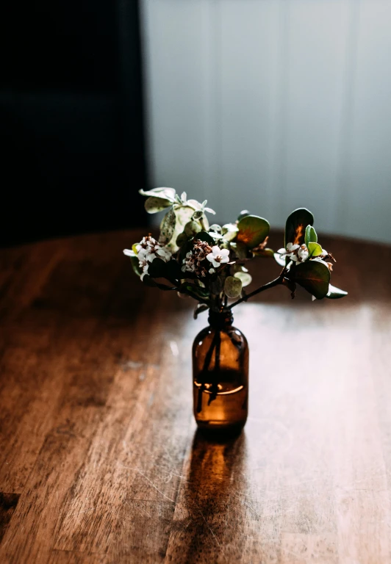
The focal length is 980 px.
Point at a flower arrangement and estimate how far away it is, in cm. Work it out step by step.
Position in the image: (225, 254)
Opposite edges: (126, 250), (331, 267)
Size in the image = √((331 − 126)² + (267 − 250)²) = 206 px
Actual size ≈ 18.6 cm
Distance from the camera = focal length × actual size / size in the image = 980 × 18.6 / 206 = 88.5 cm
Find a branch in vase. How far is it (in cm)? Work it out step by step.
Position in the image: (259, 291)
Opposite edges: (229, 307), (283, 277)
Size in the image = √((283 − 229)² + (307 − 277)²) = 62 px
Actual size ≈ 5.5 cm
Distance from the camera = focal length × actual size / size in the image = 980 × 5.5 / 62 = 86.9 cm
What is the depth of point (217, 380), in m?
0.930
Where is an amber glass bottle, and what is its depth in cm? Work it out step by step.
Position in the image: (220, 374)
Opposite edges: (220, 313), (222, 429)
Size in the image = √((222 − 220)² + (429 − 313)²) = 116 px
Actual size ≈ 11.0 cm
Distance from the camera = focal length × actual size / size in the image = 980 × 11.0 / 116 = 92.9 cm
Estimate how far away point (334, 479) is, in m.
0.892
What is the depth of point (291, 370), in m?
1.066
